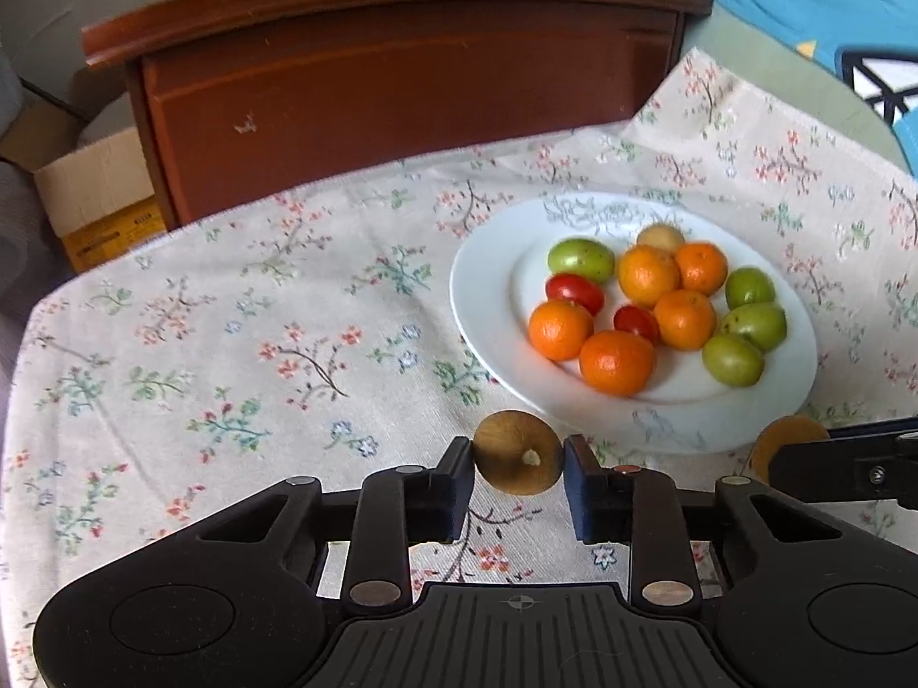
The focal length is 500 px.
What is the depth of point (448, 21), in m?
0.287
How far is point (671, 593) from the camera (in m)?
0.060
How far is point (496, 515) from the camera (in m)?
0.179
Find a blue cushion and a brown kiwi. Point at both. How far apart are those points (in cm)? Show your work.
Blue cushion: pixel (856, 41), depth ≈ 26.5 cm
Brown kiwi: pixel (517, 453), depth ≈ 14.4 cm
Offset across the image ≈ 35.5 cm
Depth offset = 26.5 − 14.4 = 12.1 cm
Total distance = √(offset across the image² + depth offset²) = √(35.5² + 12.1²) = 37.5 cm
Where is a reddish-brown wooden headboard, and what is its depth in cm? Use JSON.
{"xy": [402, 66], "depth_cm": 29.5}
